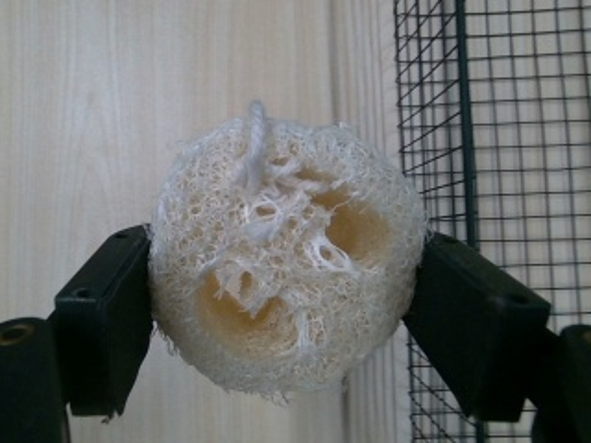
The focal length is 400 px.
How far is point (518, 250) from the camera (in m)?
0.22
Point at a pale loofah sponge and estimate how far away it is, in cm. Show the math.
Location: (287, 226)
Endpoints: (242, 390), (320, 128)
Apparent span = √((320 - 242)² + (390 - 128)²) = 273 px
Actual span ≈ 5.0 cm
Depth = focal length × actual span / apparent span = 400 × 5.0 / 273 = 7.3 cm
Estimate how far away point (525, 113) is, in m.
0.22
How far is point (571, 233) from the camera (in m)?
0.22
